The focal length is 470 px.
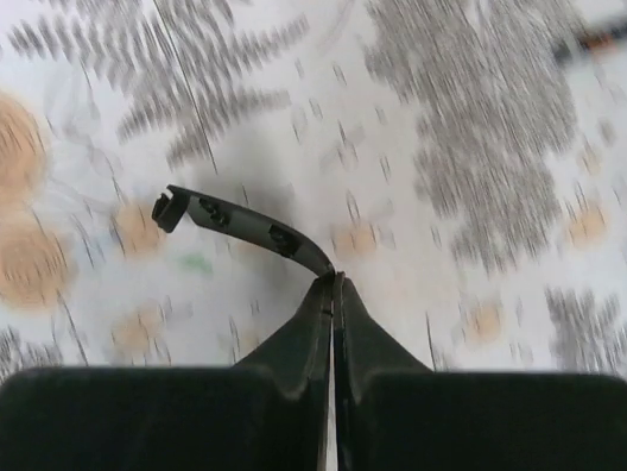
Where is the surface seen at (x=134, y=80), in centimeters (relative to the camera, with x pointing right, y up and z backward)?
(-6.2, 5.4, -16.4)

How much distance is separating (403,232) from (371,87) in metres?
0.055

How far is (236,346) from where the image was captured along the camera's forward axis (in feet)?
0.567

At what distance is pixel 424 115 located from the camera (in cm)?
17.4

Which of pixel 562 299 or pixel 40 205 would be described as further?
pixel 562 299

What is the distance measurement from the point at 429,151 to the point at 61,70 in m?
0.133

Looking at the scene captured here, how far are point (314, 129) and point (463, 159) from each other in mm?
59

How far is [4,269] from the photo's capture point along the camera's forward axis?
164 mm

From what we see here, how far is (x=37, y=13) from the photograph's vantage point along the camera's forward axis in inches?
6.28

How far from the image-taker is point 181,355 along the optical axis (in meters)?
0.171

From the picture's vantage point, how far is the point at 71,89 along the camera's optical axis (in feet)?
0.532

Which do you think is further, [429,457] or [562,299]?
[562,299]

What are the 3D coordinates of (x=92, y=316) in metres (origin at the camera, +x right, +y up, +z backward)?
(-0.078, -0.029, -0.168)

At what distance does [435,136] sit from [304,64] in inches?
2.18

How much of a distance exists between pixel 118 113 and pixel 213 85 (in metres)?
0.034

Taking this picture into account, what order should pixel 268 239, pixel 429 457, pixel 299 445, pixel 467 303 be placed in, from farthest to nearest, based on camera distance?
pixel 467 303 > pixel 268 239 > pixel 299 445 > pixel 429 457

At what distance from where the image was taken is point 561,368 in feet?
0.609

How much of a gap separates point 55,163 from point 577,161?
19.5 cm

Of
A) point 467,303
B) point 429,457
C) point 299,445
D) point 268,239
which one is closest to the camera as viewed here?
point 429,457

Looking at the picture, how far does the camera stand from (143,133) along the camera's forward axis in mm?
165

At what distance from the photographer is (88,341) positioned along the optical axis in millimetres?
168

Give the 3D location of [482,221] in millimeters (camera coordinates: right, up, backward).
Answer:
(66, 5, -178)
